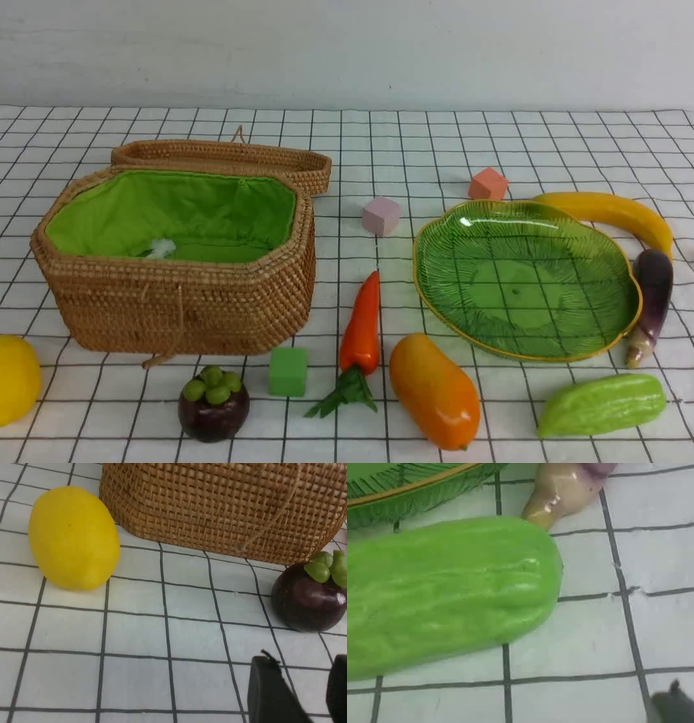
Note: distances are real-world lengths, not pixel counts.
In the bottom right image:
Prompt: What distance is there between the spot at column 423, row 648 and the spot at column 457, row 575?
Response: Roughly 2.9 cm

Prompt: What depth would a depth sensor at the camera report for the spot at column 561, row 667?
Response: Roughly 28.0 cm

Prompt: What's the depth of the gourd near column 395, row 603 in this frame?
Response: Roughly 25.5 cm

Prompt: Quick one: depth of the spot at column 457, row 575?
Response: Roughly 26.0 cm

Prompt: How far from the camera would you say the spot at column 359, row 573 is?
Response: Roughly 25.7 cm

